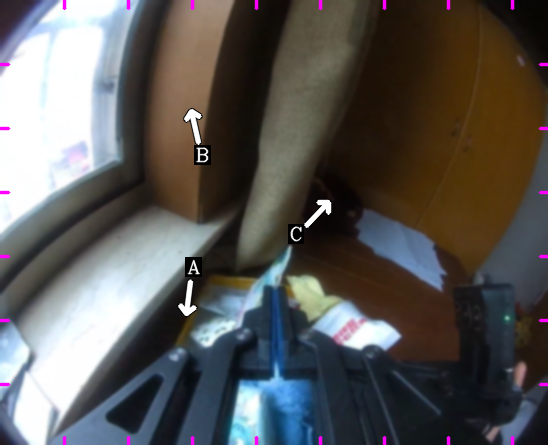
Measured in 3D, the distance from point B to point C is 39.3 cm.
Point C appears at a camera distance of 49.6 cm.
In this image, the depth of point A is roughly 24.6 cm.
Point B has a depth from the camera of 17.3 cm.
